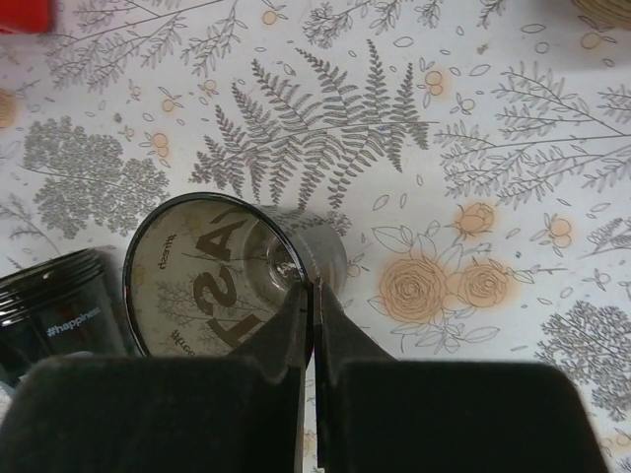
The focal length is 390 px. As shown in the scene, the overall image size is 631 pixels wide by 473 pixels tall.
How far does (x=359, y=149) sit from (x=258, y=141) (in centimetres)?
6.5

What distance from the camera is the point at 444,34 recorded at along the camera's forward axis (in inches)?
8.39

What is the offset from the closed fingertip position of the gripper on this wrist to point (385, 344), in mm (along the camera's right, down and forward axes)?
(46, 47, 99)

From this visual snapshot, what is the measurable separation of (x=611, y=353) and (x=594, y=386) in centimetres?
2.2

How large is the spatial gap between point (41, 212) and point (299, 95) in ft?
0.734

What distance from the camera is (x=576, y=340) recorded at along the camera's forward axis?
0.220m

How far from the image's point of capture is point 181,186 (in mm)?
267

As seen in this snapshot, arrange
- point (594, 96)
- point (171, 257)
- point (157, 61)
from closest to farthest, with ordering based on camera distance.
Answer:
point (171, 257), point (594, 96), point (157, 61)

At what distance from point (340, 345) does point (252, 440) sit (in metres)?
0.049

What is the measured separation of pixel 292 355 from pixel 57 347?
0.751 ft

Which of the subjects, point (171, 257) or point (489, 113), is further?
point (489, 113)

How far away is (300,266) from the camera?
137mm

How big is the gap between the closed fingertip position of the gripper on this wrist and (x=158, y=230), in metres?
0.068

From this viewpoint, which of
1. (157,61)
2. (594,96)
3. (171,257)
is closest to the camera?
(171,257)

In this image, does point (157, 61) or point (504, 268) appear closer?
point (504, 268)

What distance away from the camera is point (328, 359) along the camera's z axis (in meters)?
0.077

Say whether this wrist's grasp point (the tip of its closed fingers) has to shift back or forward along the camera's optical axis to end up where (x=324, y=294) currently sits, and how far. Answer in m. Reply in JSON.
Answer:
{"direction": "back", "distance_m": 0.022}

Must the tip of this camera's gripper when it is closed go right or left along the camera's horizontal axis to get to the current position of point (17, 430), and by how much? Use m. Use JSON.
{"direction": "left", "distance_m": 0.022}

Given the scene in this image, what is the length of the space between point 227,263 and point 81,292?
4.87 inches

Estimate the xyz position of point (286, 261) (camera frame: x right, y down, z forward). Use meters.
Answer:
(-0.018, 0.012, 0.233)

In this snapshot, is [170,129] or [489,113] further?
[170,129]

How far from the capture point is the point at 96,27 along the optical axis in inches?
10.41

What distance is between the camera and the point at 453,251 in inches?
9.04

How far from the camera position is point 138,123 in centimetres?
26.8

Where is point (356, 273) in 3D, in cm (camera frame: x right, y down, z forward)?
(2.6, 2.1, 24.6)

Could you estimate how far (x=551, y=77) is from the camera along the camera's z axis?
204 mm

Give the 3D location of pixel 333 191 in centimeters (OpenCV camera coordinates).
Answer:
(1.1, -3.1, 24.2)
